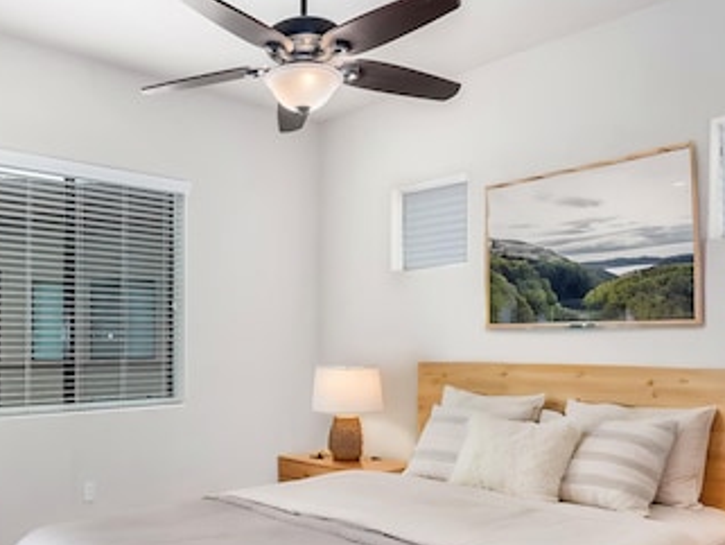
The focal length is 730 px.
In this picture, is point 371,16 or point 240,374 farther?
point 240,374

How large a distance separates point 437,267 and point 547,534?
7.18 feet

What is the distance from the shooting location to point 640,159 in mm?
3780

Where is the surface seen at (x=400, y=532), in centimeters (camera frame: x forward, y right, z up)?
(253, 13, -90)

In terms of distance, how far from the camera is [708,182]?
3.62 meters

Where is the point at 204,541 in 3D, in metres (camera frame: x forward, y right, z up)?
(2.34, -0.53, -0.90)

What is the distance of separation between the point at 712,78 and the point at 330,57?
6.54 ft

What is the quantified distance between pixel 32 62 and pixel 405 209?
92.9 inches

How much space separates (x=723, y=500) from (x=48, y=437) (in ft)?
10.3

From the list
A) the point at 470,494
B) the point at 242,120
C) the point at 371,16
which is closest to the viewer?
the point at 371,16

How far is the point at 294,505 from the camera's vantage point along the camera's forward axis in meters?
2.85

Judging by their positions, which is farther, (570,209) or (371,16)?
(570,209)

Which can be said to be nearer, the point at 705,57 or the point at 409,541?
the point at 409,541

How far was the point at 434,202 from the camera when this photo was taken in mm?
4623

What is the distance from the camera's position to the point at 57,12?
3384 mm

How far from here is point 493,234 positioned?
4.24m

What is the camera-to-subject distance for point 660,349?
368cm

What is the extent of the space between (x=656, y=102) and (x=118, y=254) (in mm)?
2799

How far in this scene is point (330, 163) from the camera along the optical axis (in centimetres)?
513

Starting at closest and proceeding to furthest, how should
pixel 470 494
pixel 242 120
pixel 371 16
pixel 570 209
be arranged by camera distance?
pixel 371 16
pixel 470 494
pixel 570 209
pixel 242 120

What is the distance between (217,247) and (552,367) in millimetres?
2043

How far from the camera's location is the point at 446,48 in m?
4.11

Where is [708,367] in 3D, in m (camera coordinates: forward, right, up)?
(3.53, 1.47, -0.43)
